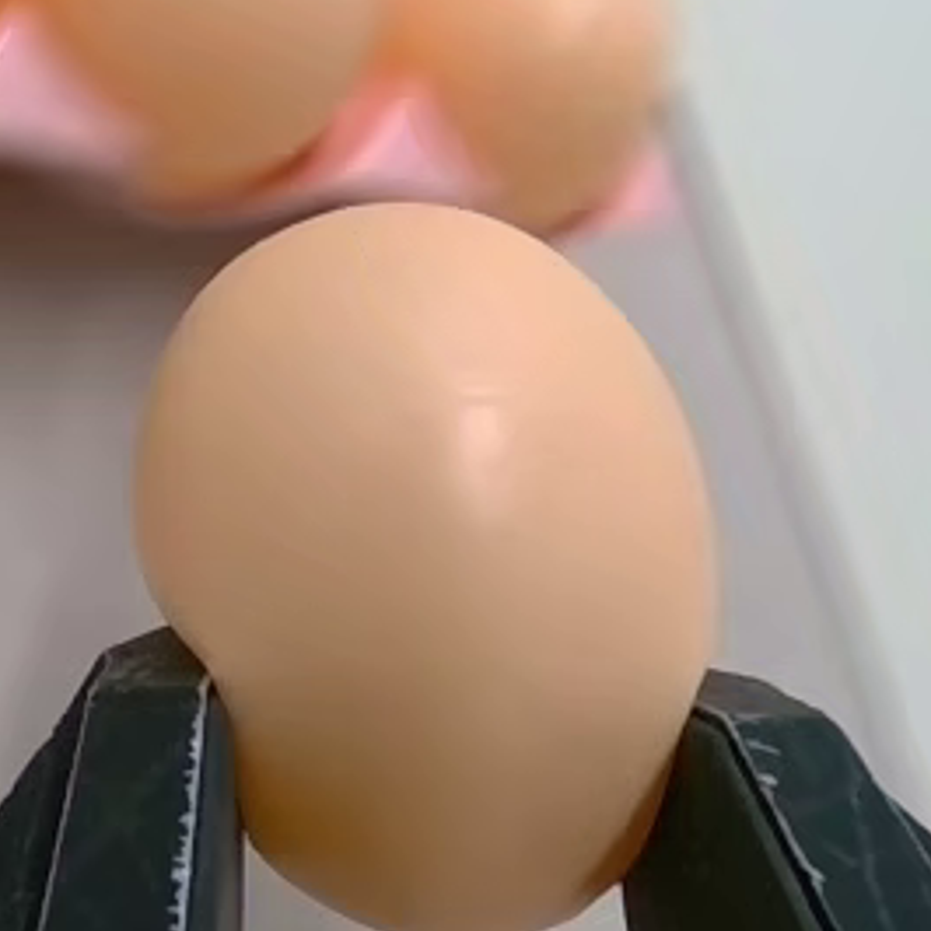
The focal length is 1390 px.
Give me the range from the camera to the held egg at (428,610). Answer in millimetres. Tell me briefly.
77 millimeters or so.
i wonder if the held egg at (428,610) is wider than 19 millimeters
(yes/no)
Yes
